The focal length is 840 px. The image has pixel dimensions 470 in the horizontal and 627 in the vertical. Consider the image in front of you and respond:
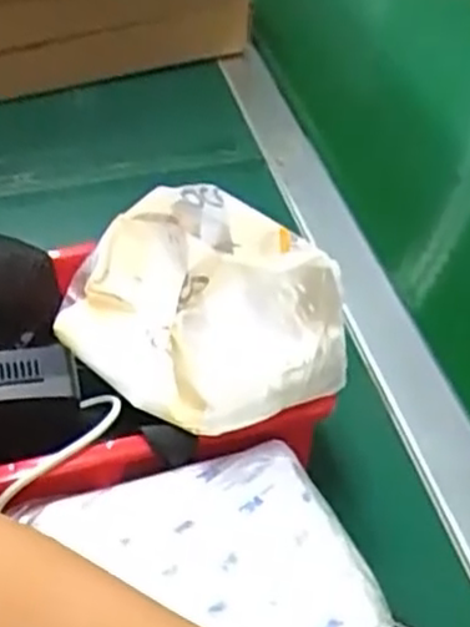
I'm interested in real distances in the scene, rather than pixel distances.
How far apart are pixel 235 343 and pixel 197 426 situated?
44mm

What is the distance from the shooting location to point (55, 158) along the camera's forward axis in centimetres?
74.6

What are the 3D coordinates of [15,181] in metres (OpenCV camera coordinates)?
(-0.186, -0.111, 0.710)

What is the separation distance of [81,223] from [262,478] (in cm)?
36.7

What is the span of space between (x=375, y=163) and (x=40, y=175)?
431mm

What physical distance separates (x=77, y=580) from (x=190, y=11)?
0.691 m

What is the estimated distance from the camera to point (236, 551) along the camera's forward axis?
36.0 cm

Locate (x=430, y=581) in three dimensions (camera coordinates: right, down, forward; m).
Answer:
(0.104, 0.143, 0.449)

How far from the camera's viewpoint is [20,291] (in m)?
0.504

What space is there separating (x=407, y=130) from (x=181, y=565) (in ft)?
2.310

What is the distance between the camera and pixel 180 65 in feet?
2.889

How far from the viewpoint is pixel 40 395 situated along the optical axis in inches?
15.88

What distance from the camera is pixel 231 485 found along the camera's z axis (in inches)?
15.23

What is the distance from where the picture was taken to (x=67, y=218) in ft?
2.284

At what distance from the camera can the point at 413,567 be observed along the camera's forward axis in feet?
1.487

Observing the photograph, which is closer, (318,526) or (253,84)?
(318,526)

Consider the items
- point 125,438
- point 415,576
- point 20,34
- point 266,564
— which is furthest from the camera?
point 20,34

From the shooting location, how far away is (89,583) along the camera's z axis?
283 millimetres

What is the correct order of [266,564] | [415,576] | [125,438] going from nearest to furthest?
1. [266,564]
2. [125,438]
3. [415,576]

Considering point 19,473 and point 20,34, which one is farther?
point 20,34

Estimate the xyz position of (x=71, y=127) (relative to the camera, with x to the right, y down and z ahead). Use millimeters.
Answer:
(-160, -178, 830)

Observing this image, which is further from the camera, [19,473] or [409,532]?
[409,532]

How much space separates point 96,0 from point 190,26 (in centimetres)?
9.5
